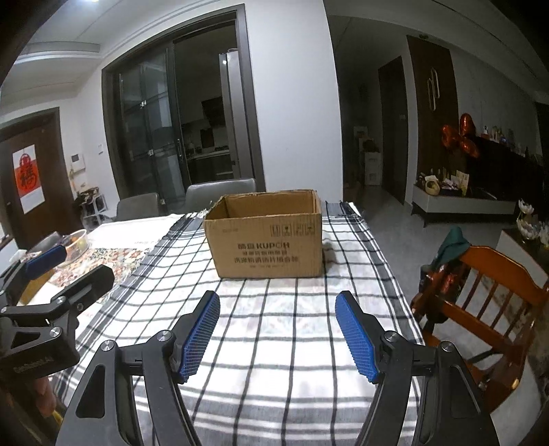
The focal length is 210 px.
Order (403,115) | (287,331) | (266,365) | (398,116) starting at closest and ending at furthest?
(266,365), (287,331), (403,115), (398,116)

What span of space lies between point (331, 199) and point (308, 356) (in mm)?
1435

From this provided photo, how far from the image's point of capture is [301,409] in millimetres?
206

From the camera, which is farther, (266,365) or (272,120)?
(272,120)

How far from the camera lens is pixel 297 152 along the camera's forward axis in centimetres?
142.9

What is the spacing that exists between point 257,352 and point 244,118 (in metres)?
1.571

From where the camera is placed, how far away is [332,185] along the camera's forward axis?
152.7 cm

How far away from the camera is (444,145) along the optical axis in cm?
172.5

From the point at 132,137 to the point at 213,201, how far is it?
1519mm

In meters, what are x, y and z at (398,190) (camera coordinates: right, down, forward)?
(1.742, -0.666, 2.640)

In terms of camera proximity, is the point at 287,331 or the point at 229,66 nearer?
the point at 287,331

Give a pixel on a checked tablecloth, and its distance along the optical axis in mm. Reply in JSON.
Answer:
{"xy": [275, 326], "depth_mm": 341}

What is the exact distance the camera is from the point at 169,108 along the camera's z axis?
139.1cm

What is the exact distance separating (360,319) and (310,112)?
150.3cm

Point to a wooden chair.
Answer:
(487, 292)

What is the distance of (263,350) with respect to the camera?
0.299 m

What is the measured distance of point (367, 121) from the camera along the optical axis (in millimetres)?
3030

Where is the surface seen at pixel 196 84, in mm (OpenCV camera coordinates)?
(-1445, -2702, 2843)

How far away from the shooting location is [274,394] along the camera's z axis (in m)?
0.231
